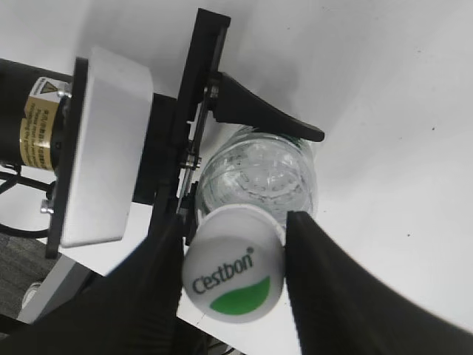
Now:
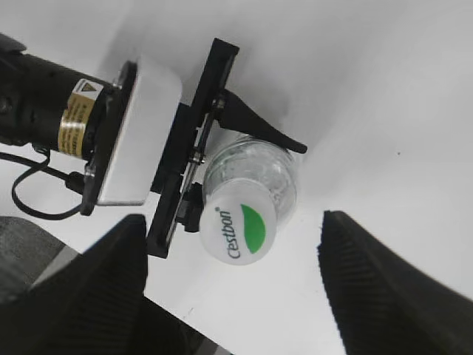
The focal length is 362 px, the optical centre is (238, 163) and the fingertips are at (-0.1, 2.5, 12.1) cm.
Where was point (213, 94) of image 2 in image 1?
[203, 79]
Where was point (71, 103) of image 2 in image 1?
[29, 109]
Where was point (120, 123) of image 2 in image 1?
[75, 146]
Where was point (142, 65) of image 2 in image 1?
[93, 63]
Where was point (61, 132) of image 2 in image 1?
[23, 145]
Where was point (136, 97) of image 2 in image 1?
[89, 109]
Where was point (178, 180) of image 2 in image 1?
[171, 189]
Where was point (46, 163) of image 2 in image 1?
[20, 175]
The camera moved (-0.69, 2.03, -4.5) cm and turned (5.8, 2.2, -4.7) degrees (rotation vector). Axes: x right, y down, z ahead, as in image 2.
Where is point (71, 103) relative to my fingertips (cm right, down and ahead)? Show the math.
Same point in image 1: (29, 109)
Lens distortion: small
Corrected for the turn = (29, 109) rotated by (-5.8, -2.2, 4.7) degrees = (17, 128)
Parallax in x = 17 − 71 = -54 px
Pixels from centre = 17 − 238 = -221 px
Depth = (focal length × move right − pixels from centre × move ahead) ÷ parallax = (362 × (-0.69) − (-221) × (-4.5)) ÷ (-54) = (-249.78 − 994.5) ÷ (-54) = -1244.28 ÷ (-54) = 23.0 cm
Right of the camera = (x − centre x) × depth ÷ focal length = (71 − 238) × 23.0 ÷ 362 = -10.6 cm
Down from the camera = (y − centre y) × depth ÷ focal length = (103 − 163) × 23.0 ÷ 362 = -3.8 cm
Offset = (right, down, depth) − fingertips = (-10.6, -3.8, 23.0) − (-0.1, 2.5, 12.1) = (-10.5, -6.3, 10.9) cm
Between the fingers? no
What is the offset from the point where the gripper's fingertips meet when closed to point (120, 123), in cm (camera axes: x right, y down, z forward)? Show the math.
Same point in image 1: (75, 146)
Lens distortion: small
Corrected for the turn = (75, 146) rotated by (-5.8, -2.2, 4.7) degrees = (59, 169)
Parallax in x = 59 − 120 = -61 px
Pixels from centre = 59 − 238 = -179 px
Depth = (focal length × move right − pixels from centre × move ahead) ÷ parallax = (362 × (-0.69) − (-179) × (-4.5)) ÷ (-61) = (-249.78 − 805.5) ÷ (-61) = -1055.28 ÷ (-61) = 17.3 cm
Right of the camera = (x − centre x) × depth ÷ focal length = (120 − 238) × 17.3 ÷ 362 = -5.6 cm
Down from the camera = (y − centre y) × depth ÷ focal length = (123 − 163) × 17.3 ÷ 362 = -1.9 cm
Offset = (right, down, depth) − fingertips = (-5.6, -1.9, 17.3) − (-0.1, 2.5, 12.1) = (-5.5, -4.4, 5.2) cm
Between the fingers? no
